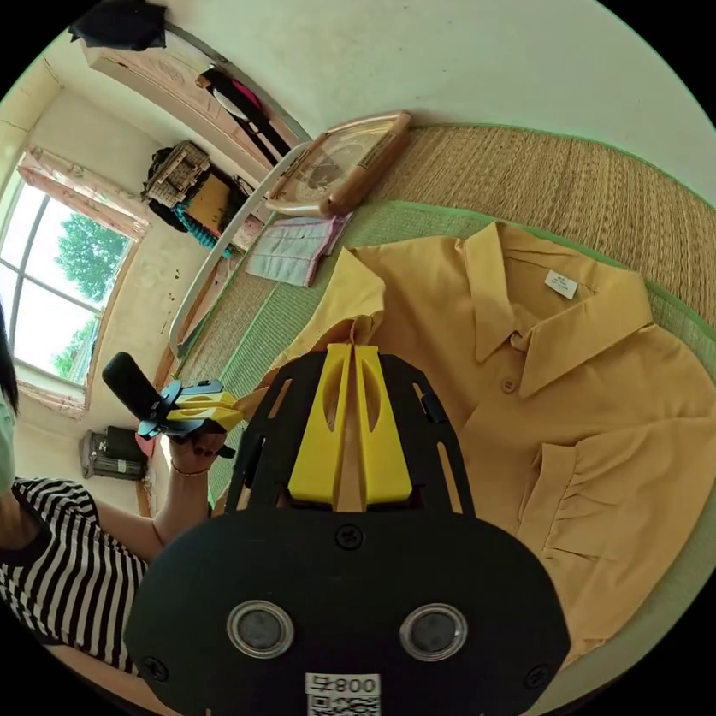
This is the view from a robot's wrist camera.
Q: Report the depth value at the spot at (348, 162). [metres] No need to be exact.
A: From the lens, the spot at (348, 162) is about 0.60 m away.
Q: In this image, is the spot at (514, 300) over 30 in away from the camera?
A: no
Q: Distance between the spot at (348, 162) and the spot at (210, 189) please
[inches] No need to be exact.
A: The distance of the spot at (348, 162) from the spot at (210, 189) is about 93 in.
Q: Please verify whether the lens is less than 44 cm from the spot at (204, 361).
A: no
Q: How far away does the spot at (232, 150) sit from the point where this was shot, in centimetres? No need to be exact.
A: Seen from the camera, the spot at (232, 150) lies at a depth of 145 cm.
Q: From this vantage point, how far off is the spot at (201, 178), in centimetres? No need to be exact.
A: The range from the camera to the spot at (201, 178) is 170 cm.
